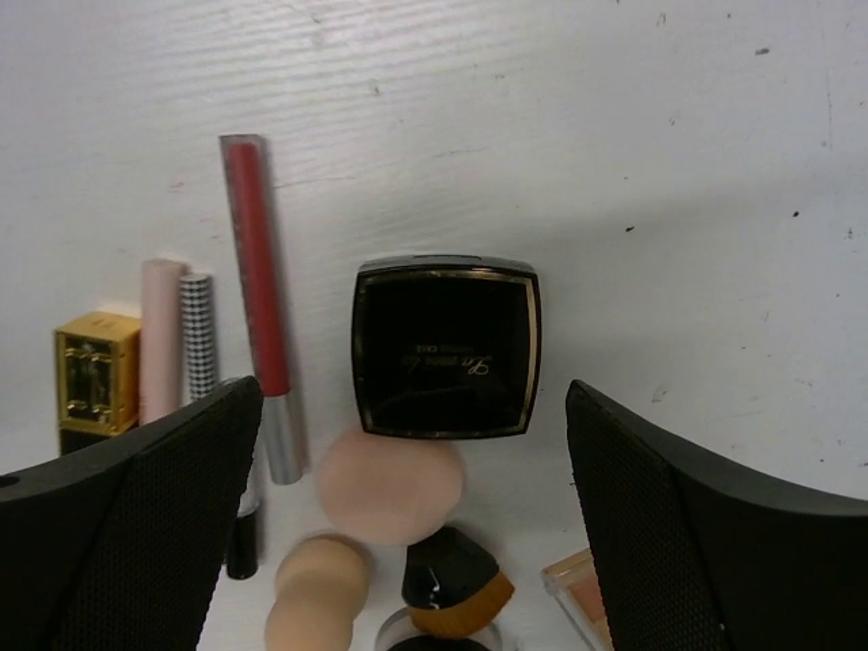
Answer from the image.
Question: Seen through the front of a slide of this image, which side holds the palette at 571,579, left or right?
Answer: right

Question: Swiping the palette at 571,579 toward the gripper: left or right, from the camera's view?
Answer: left

